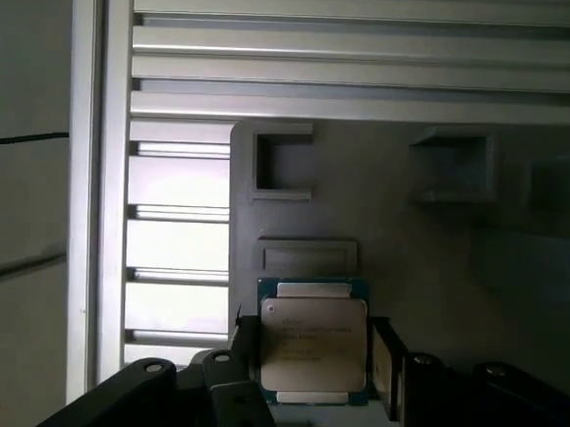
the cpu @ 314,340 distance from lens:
0.154 meters
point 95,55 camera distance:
0.238 meters
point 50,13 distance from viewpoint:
1.052 meters
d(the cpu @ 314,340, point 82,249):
0.167 meters
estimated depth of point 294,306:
0.155 meters
